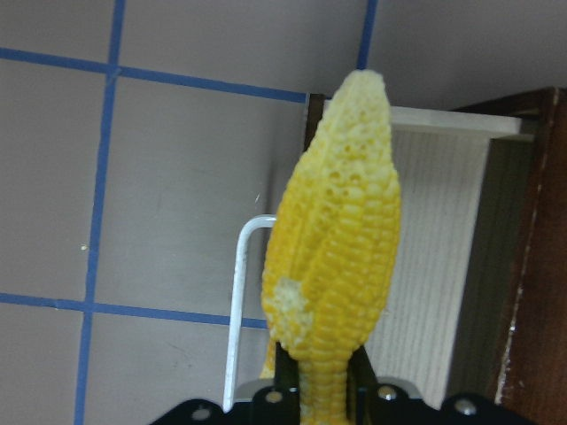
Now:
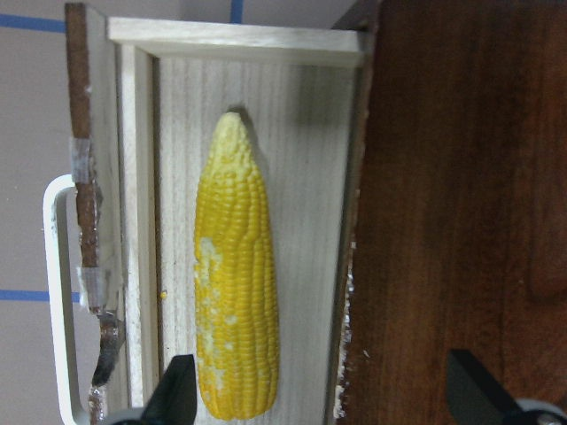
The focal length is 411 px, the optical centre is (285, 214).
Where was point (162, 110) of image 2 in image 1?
hidden
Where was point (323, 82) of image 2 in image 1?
[463, 149]
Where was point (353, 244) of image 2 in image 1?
[519, 291]
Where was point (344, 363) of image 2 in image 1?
[502, 390]
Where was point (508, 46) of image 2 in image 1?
out of view
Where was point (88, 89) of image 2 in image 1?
hidden
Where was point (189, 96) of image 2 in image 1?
hidden
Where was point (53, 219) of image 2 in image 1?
[246, 252]
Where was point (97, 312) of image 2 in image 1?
hidden
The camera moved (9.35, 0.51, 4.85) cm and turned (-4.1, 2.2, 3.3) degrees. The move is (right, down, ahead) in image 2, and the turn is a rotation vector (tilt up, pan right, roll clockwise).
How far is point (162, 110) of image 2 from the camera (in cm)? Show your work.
In image 1: hidden, so can't triangulate
Estimated depth: about 25.7 cm
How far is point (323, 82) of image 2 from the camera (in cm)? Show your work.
In image 1: (463, 149)
Lens distortion: small
With the camera's turn undone = (463, 149) rotated by (4.1, -2.2, -3.3) degrees = (442, 110)
Disparity in x = 442 - 323 = 119 px
Pixels from centre = 442 - 285 = 157 px
Depth = (focal length * move right - pixels from centre * move ahead) / disparity = (411 * 9.35 - 157 * 4.85) / 119 = (3842.85 - 761.45) / 119 = 3081.4 / 119 = 25.9 cm
